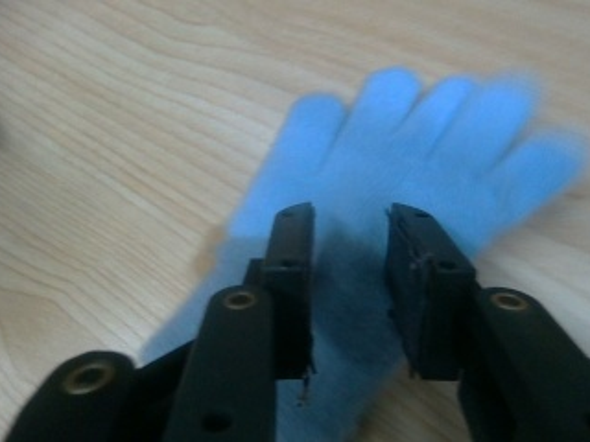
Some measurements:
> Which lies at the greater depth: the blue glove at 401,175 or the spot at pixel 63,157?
spot at pixel 63,157
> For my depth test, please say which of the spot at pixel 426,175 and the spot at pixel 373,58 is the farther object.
spot at pixel 373,58
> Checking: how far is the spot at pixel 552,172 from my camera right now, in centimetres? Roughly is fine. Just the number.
12
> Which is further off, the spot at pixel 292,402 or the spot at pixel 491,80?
spot at pixel 491,80
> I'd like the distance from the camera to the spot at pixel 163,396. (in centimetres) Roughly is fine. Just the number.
6
